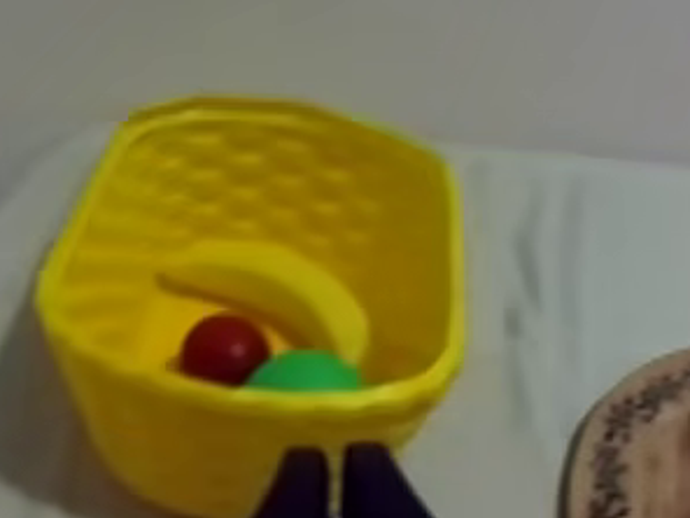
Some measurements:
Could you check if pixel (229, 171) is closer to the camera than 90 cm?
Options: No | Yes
Yes
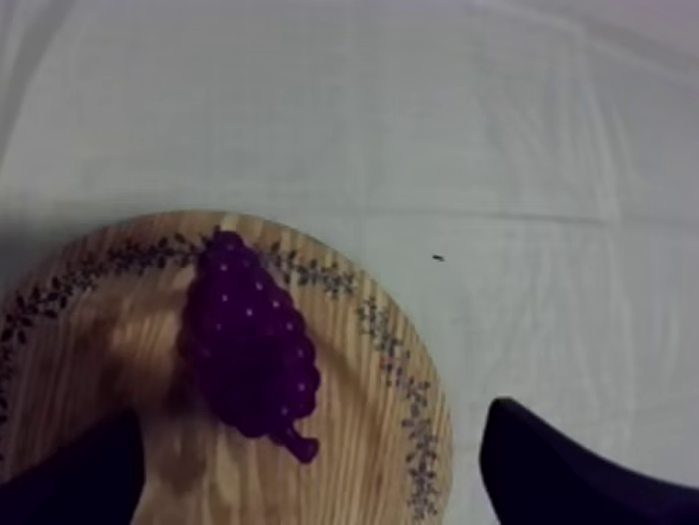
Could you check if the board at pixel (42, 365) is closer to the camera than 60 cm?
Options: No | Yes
Yes
